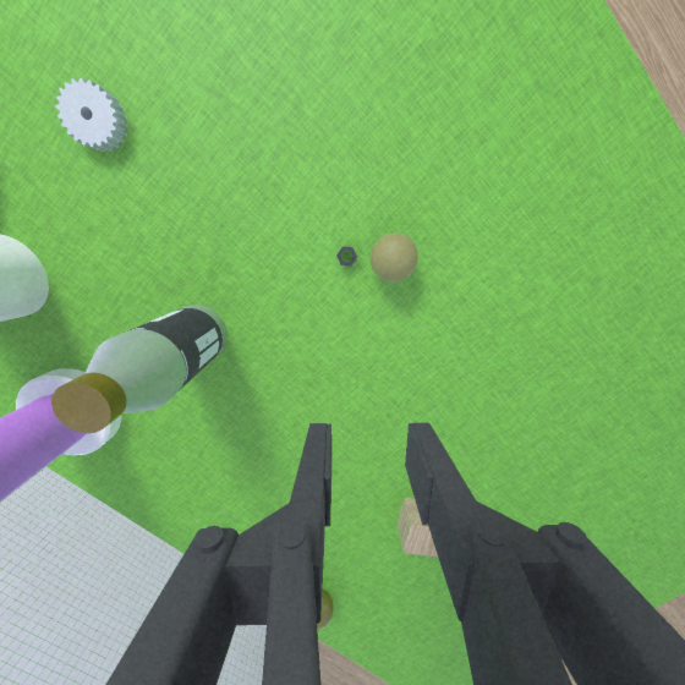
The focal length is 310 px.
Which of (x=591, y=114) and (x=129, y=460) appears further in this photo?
(x=129, y=460)

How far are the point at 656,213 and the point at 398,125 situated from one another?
0.239 meters

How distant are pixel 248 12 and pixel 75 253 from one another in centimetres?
24.1

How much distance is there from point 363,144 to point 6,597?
83.1 cm

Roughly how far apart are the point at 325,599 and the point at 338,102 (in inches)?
20.64

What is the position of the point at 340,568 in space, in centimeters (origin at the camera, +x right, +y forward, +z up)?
(-0.2, 39.9, -28.7)

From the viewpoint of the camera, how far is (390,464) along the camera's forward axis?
35.2cm

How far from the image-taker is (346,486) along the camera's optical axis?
0.361 metres

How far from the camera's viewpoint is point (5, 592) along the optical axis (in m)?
0.505

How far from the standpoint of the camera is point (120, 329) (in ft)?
0.992

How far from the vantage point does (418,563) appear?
398 mm

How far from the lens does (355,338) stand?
1.007 ft

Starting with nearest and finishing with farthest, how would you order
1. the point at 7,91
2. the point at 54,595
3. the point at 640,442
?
the point at 7,91 < the point at 640,442 < the point at 54,595

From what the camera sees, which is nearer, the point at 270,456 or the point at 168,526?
the point at 270,456

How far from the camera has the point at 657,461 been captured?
35.4 centimetres

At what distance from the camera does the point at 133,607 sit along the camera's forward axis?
608mm

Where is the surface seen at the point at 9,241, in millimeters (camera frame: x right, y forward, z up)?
(-285, 269, 86)
